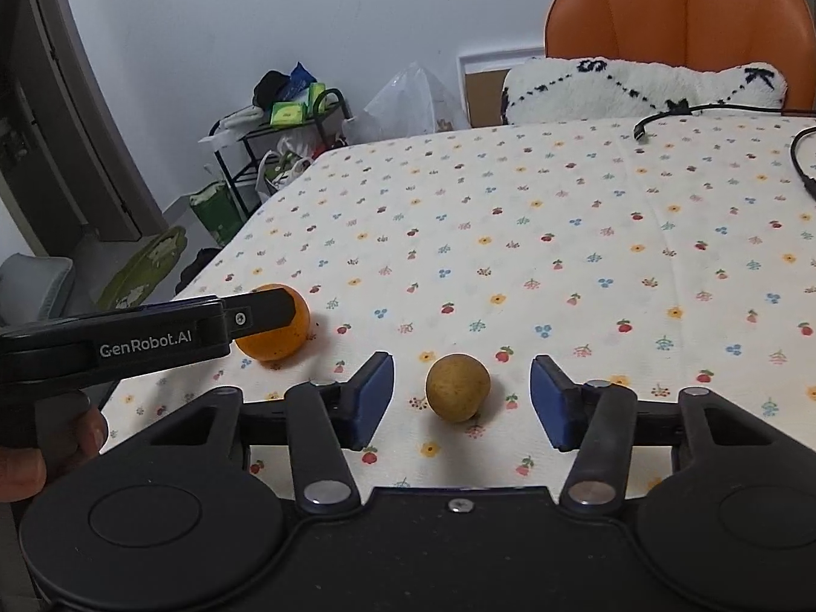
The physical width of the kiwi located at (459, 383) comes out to 2.4 cm.
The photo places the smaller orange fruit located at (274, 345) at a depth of 21.1 cm.
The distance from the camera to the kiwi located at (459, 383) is 16.9 cm.
